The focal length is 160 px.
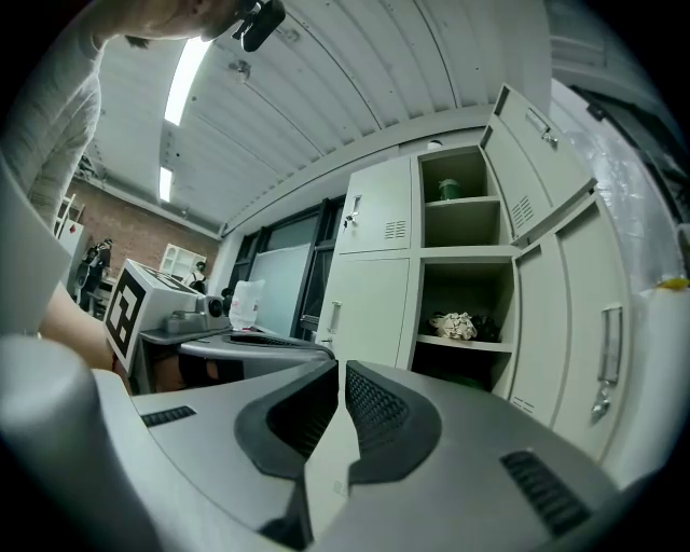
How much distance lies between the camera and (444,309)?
0.663 metres

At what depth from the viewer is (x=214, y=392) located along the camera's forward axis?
1.97 inches

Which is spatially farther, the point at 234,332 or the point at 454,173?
the point at 454,173

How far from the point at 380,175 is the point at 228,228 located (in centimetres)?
420.7

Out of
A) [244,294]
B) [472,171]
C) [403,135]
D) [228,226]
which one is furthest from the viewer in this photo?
[228,226]

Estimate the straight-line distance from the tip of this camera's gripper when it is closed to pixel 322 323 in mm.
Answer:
471

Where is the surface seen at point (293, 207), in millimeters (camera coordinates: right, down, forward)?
(-756, -1076, 2289)

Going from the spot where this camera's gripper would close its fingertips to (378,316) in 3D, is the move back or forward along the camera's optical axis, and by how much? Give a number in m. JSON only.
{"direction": "forward", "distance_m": 0.344}

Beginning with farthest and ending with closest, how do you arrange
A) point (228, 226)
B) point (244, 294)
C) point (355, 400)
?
point (228, 226)
point (244, 294)
point (355, 400)

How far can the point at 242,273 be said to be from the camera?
10.640 ft

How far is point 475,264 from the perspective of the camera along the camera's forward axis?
375 mm

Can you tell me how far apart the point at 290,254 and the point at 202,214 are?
2.977m

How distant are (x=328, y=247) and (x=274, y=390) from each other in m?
1.854

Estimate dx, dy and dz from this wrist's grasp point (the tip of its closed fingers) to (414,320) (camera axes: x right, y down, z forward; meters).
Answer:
(0.188, 0.055, 0.283)

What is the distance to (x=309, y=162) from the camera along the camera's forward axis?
1.685 metres

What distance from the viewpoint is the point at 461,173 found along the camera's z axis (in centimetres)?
49.2

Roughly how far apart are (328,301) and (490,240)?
2.232 feet

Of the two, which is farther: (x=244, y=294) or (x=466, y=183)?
(x=244, y=294)

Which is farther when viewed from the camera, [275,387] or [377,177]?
[377,177]

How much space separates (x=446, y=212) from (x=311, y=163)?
1.843m

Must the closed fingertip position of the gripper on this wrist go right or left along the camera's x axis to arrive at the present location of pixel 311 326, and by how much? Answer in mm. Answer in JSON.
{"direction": "left", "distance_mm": 356}

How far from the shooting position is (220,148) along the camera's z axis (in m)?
1.419

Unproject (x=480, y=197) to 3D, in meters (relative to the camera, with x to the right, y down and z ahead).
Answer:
(0.434, -0.257, 0.397)

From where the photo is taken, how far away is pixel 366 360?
43.4 cm

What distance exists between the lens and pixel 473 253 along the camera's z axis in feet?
1.116

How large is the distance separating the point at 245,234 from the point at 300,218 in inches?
77.18

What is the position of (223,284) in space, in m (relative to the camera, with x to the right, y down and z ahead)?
(-2.851, 0.130, 3.357)
